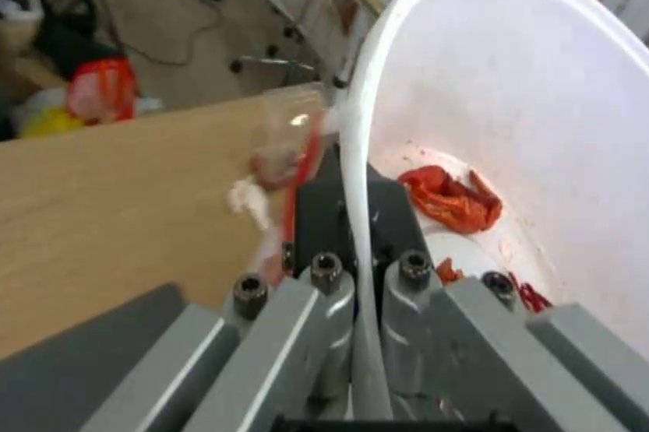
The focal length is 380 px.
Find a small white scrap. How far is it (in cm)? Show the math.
Position in the image: (246, 194)
Edge pixels: (232, 188), (268, 210)
Size in the image = sqrt((268 - 232)^2 + (210 - 188)^2) = 42 px
True size: about 7.1 cm
Depth = focal length * true size / size in the image = 380 * 7.1 / 42 = 64.2 cm
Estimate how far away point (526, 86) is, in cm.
20.6
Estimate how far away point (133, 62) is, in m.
2.10
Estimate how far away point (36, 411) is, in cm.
39.2
